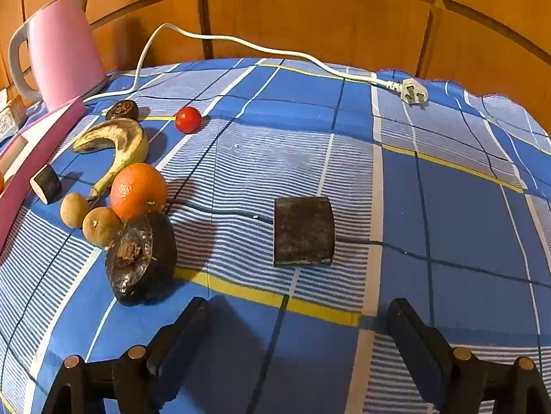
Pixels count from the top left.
(1) How wide is the dark block at (303, 220) from the gripper's point of view?
Solution: 2.6 cm
(2) Is the cherry tomato at (188, 119) nearer the camera than the dark wrinkled fruit at (139, 263), or is it the reverse?
Solution: the dark wrinkled fruit
(3) Give me the range from the camera to the dark block at (303, 220).
Solution: 11.2 cm
(4) What's the straight distance from the cherry tomato at (188, 119) over to the dark wrinkled fruit at (139, 263)?
Solution: 15.5 cm
